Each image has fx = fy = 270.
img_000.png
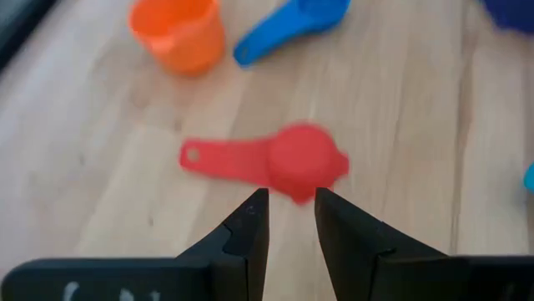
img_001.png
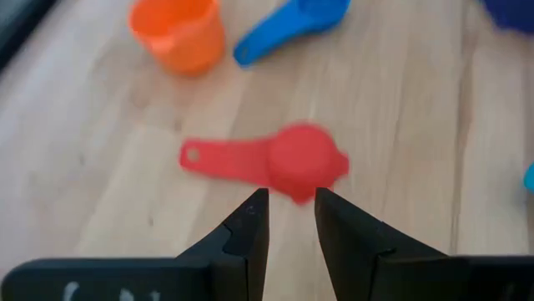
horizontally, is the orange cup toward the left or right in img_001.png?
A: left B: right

A

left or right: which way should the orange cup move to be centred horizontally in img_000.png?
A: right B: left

A

